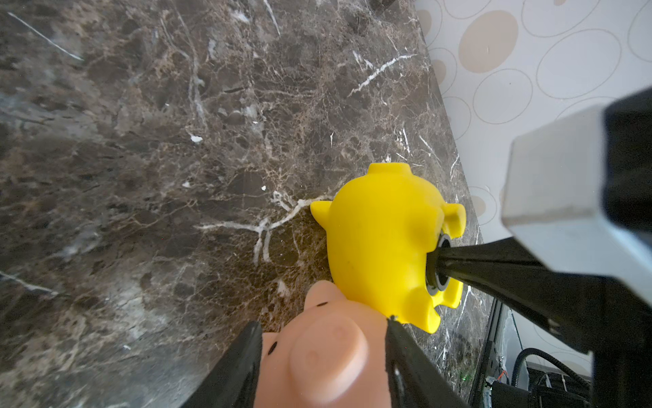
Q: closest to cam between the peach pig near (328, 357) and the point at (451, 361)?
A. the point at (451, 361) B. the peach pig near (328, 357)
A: B. the peach pig near (328, 357)
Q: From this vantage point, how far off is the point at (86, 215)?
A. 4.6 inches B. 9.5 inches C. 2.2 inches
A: A. 4.6 inches
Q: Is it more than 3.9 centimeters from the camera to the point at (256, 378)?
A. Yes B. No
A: A. Yes
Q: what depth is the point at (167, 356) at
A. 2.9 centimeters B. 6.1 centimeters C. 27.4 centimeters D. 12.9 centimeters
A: D. 12.9 centimeters
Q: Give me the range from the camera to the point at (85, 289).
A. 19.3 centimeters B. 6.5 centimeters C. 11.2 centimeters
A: C. 11.2 centimeters
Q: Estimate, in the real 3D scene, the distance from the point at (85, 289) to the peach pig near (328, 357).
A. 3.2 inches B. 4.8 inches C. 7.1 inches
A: B. 4.8 inches
